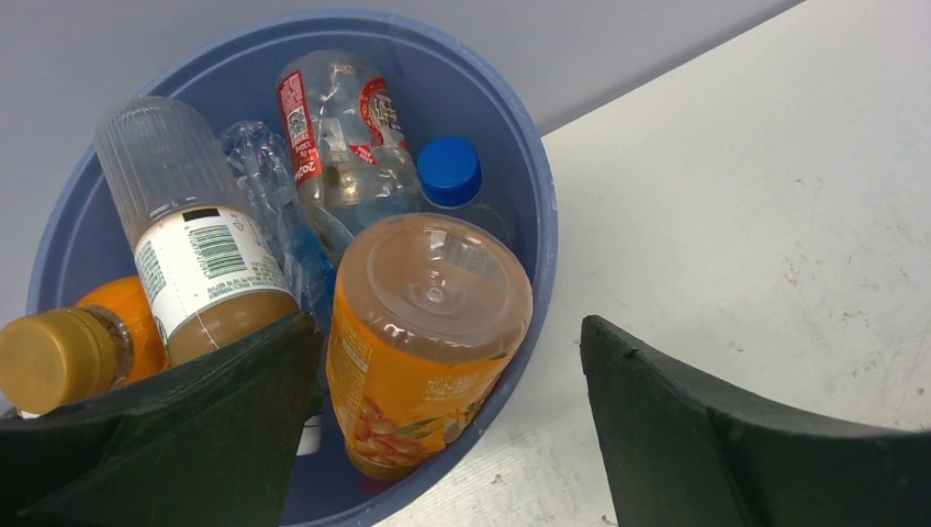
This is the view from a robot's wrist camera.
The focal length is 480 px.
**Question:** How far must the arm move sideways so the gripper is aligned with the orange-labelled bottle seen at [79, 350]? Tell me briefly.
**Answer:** From here, 15 centimeters to the left.

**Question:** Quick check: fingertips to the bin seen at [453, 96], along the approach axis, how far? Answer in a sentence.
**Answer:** I'd say 13 centimeters.

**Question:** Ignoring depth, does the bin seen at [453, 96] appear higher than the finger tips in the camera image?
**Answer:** Yes.

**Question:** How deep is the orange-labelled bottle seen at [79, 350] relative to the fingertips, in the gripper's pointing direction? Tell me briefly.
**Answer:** 1 centimeter more.

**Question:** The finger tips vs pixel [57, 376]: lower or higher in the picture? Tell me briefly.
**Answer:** The finger tips are higher in the picture.

